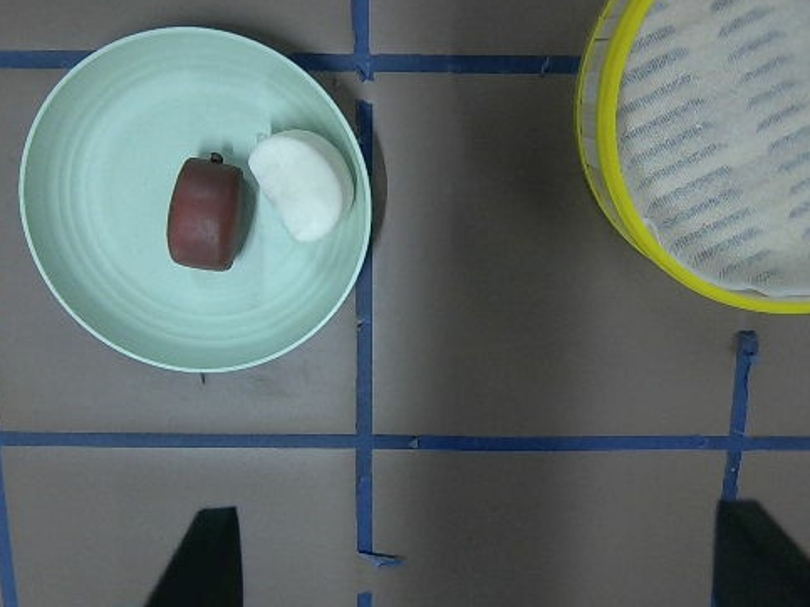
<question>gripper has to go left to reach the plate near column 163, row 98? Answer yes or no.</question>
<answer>Yes</answer>
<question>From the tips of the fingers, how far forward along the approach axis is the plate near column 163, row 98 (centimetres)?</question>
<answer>30.0 cm more.</answer>
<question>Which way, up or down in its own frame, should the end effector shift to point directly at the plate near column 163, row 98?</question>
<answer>Move the gripper up.</answer>
